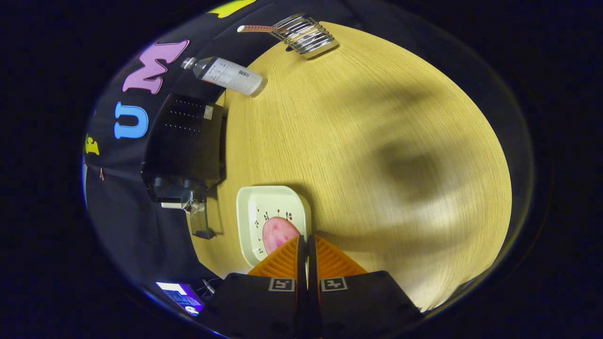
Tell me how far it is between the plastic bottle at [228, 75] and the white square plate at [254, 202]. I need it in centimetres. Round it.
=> 29 cm
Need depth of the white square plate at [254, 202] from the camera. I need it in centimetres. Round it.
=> 23 cm
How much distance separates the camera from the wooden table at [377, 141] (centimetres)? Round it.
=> 14 cm
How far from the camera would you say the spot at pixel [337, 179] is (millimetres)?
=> 169 mm
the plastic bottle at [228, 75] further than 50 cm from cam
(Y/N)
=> N
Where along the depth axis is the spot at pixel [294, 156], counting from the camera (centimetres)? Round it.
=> 21 cm
